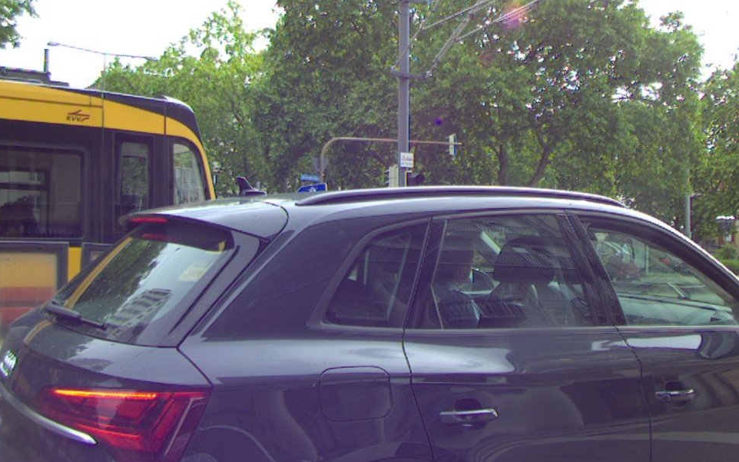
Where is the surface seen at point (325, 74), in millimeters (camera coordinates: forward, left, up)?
(46591, 2756, 9280)

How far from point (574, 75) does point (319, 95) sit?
1687 centimetres

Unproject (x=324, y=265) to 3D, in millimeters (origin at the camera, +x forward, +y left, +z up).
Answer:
(2286, 138, -102)

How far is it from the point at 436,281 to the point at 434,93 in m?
34.2

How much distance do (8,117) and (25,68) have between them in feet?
2.95

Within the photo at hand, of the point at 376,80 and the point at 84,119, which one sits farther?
the point at 376,80

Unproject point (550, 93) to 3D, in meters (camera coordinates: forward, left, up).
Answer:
(37.53, -8.83, 6.48)

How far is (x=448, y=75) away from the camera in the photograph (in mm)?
36034

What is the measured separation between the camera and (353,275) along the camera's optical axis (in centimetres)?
242

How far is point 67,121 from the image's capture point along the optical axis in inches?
401

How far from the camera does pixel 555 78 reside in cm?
3875

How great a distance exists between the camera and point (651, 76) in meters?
47.5

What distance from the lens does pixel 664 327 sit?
293 centimetres

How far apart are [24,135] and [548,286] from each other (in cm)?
879

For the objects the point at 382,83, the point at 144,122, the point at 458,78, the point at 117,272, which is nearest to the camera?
the point at 117,272

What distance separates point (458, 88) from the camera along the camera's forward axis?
3584cm

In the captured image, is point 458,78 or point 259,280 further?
point 458,78

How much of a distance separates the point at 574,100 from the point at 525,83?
3080 millimetres

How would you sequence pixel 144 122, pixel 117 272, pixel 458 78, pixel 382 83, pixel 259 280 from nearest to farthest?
1. pixel 259 280
2. pixel 117 272
3. pixel 144 122
4. pixel 458 78
5. pixel 382 83

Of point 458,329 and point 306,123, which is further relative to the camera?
point 306,123

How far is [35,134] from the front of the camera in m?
9.83

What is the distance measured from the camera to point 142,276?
124 inches

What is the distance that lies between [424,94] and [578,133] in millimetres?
11469
